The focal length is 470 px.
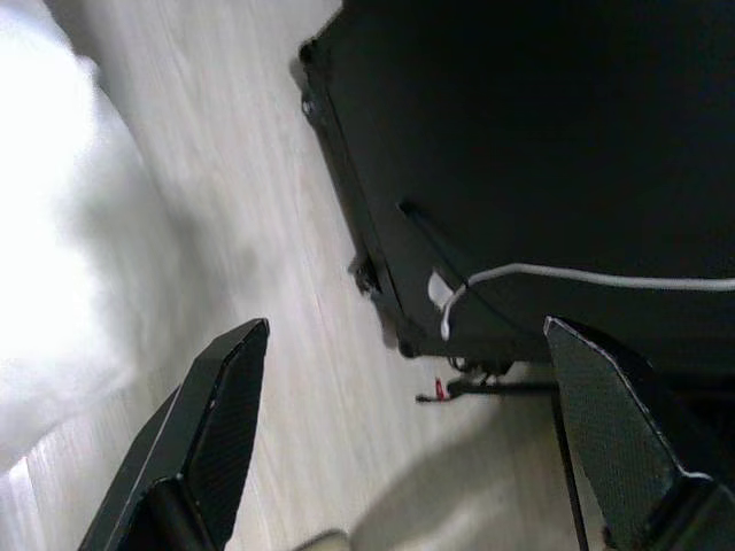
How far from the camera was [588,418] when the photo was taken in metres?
0.092

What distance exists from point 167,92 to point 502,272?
0.506 m

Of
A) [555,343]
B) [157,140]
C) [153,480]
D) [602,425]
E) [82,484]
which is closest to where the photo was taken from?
[153,480]

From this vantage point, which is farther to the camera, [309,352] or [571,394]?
[309,352]

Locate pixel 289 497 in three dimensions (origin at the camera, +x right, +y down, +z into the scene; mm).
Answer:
(-114, 333, 678)

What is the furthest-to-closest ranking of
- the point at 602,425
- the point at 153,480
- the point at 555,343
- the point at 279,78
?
the point at 279,78, the point at 555,343, the point at 602,425, the point at 153,480

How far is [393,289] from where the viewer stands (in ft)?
2.206

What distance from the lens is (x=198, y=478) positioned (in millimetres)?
69

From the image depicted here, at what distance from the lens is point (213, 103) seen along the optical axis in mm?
676

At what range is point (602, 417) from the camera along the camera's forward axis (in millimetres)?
86

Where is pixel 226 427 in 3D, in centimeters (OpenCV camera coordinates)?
(-2.4, 2.7, 8.0)

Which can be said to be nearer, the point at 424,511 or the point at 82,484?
the point at 82,484

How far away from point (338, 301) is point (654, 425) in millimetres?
699

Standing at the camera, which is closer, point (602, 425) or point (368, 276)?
point (602, 425)

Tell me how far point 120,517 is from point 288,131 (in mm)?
744

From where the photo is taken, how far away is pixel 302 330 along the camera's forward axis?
71.7cm

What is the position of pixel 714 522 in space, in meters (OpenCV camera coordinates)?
(0.049, 0.035, 0.065)

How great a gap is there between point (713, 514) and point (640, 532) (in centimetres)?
1.3

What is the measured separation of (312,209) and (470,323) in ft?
1.087

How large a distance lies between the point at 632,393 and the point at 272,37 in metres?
0.822

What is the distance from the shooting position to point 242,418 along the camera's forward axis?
0.291 feet

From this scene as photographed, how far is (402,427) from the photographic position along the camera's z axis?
32.15 inches

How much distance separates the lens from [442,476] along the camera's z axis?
855 mm
